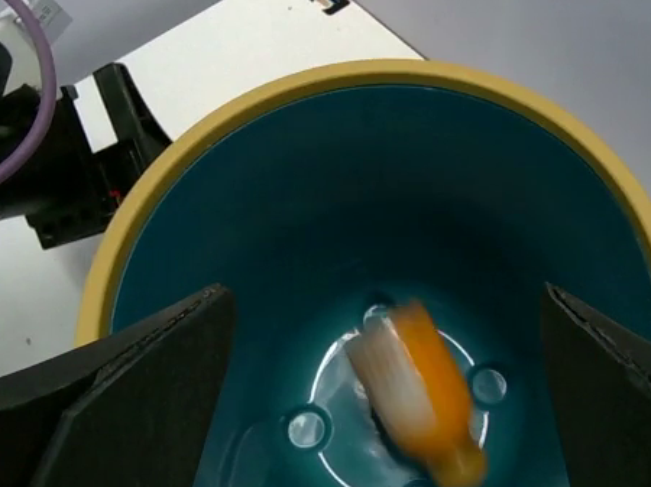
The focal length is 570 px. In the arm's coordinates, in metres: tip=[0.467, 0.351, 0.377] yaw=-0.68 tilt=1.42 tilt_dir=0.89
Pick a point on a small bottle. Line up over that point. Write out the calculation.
Small bottle: pixel (407, 370)
Where the gripper would land: (399, 471)
Offset right in the picture ≈ 0.005 m
Offset up in the picture ≈ 0.056 m
Picture right, in the arm's axes = (cos(yaw), sin(yaw)) = (cos(-0.68), sin(-0.68)) = (0.778, -0.629)
Picture up, in the arm's axes = (-sin(yaw), cos(yaw)) = (0.629, 0.778)
Move = offset right × picture right + offset up × picture up = 0.005 × (0.778, -0.629) + 0.056 × (0.629, 0.778) = (0.039, 0.040) m
New position = tip + move = (0.467, 0.351) + (0.039, 0.040) = (0.506, 0.391) m
Distance to move = √(0.039² + 0.040²) = 0.056 m
Lined up before the move (within 0.02 m)? 0.056 ≥ 0.02, so no
